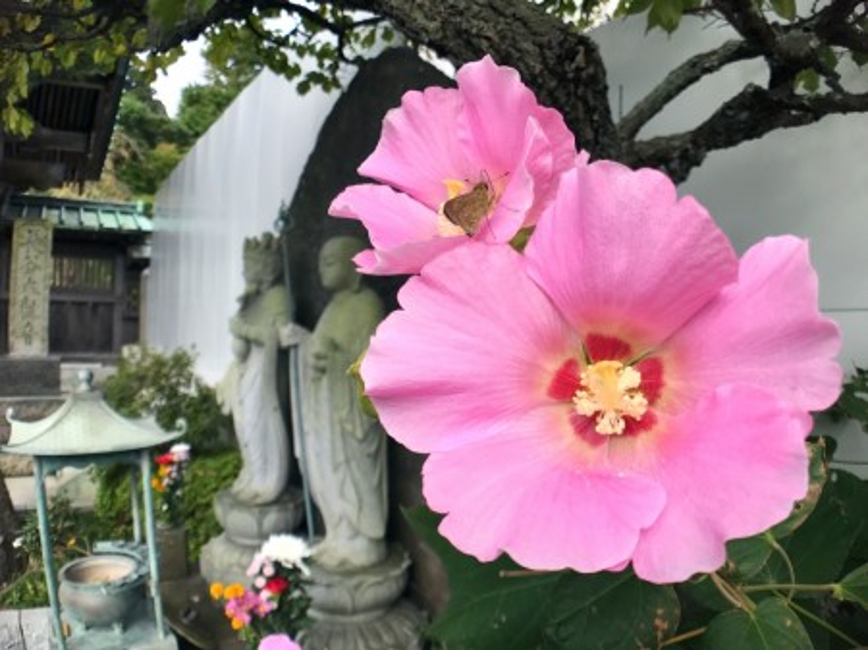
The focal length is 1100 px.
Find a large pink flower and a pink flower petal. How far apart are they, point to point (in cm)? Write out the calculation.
Large pink flower: pixel (610, 382), depth ~ 28.1 cm
Pink flower petal: pixel (541, 498), depth ~ 27.5 cm
Difference across the image ~ 3.4 cm
Depth difference = 28.1 - 27.5 = 0.6 cm
Total distance = sqrt(difference across the image**2 + depth difference**2) = sqrt(3.4**2 + 0.6**2) = 3.5 cm
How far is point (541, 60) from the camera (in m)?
0.369
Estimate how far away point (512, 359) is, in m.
0.279
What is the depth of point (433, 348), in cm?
27.8
